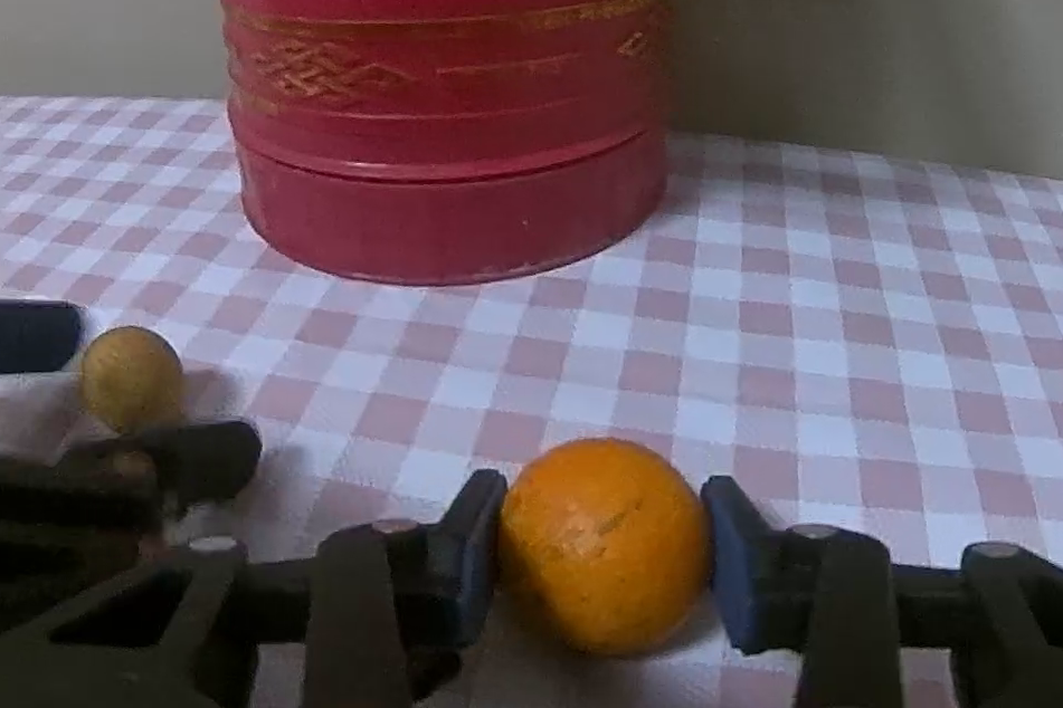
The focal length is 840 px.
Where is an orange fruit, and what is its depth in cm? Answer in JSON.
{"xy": [603, 529], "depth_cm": 11.6}
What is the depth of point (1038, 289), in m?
0.25
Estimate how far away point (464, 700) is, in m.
0.14
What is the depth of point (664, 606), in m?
0.12
